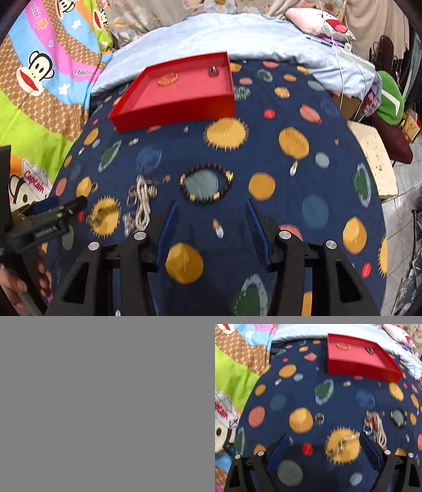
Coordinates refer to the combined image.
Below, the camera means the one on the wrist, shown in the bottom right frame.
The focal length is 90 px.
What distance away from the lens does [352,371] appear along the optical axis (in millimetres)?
221

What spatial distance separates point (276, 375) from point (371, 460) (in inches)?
11.23

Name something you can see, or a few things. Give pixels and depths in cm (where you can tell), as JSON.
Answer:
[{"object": "gold bracelet", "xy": [343, 345]}, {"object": "navy planet-print cloth", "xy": [338, 402], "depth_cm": 19.9}, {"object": "shallow rectangular red tray", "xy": [355, 368], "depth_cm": 21.0}, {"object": "cartoon monkey quilt", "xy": [224, 371]}, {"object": "blurred gold chain", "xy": [343, 442]}]

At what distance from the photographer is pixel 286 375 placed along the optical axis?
240 mm

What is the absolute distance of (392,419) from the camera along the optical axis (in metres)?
0.175

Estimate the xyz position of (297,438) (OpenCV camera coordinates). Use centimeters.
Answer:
(-3.8, 5.4, 16.2)

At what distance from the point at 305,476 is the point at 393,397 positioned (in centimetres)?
29.1

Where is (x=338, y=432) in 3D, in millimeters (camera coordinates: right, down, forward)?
(37, 46, 167)

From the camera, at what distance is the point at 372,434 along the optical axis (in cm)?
16.3

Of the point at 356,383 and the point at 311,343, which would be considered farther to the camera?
the point at 311,343

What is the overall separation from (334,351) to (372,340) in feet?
0.918

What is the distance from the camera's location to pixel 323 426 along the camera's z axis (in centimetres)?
17.4

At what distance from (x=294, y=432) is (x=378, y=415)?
0.183 meters

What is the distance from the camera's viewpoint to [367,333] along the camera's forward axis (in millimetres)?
438

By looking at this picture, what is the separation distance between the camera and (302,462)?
141 millimetres

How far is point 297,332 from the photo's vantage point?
0.344 metres

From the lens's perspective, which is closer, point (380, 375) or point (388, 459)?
point (388, 459)
